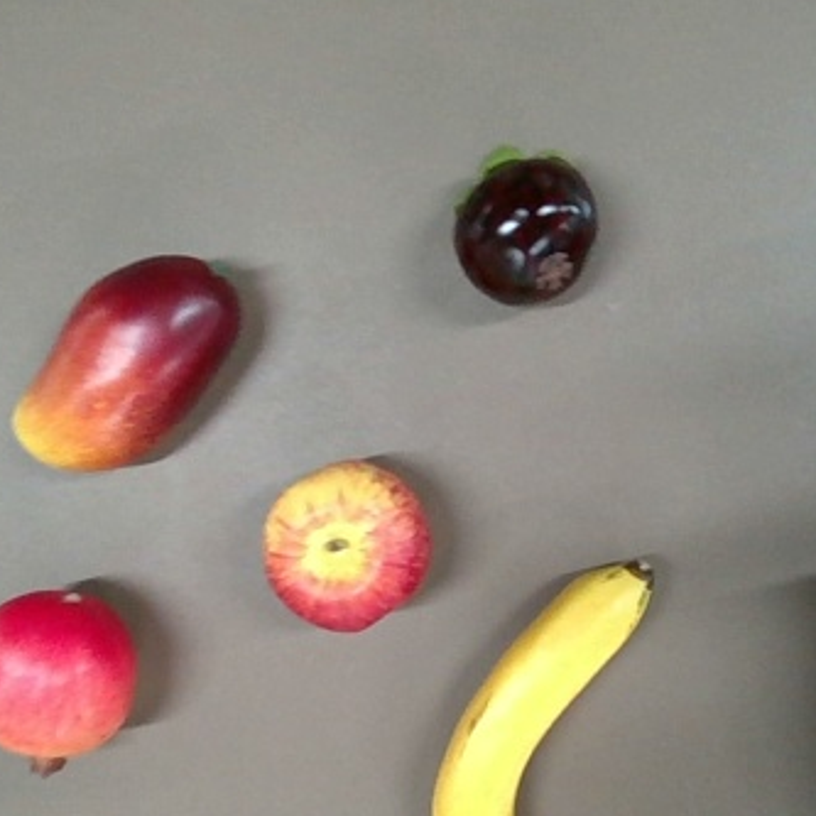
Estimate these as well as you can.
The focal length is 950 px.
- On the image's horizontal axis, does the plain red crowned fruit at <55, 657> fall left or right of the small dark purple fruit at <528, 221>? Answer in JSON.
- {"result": "left"}
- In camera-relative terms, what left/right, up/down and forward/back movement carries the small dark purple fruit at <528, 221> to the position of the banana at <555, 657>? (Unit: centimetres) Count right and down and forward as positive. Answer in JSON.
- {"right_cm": 1.7, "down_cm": 18.0, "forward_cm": 4.2}
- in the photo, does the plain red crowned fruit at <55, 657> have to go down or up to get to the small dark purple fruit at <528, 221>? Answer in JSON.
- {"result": "up"}
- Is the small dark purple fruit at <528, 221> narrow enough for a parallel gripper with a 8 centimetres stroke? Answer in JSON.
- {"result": true}
